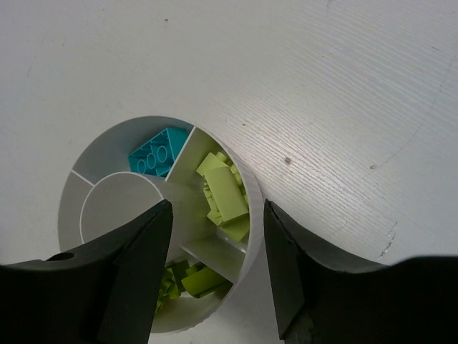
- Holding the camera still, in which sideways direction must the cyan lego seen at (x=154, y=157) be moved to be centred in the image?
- right
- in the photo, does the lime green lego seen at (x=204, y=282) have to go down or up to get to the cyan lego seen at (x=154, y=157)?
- up
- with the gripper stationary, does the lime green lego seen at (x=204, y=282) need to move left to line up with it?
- no
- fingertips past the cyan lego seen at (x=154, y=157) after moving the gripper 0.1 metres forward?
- yes
